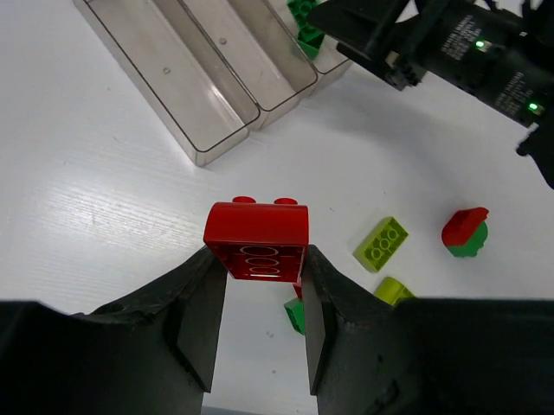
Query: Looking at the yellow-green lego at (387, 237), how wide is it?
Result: 3.8 cm
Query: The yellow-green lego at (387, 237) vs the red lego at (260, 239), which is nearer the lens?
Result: The red lego
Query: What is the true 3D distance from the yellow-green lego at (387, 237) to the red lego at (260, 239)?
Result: 33.2 cm
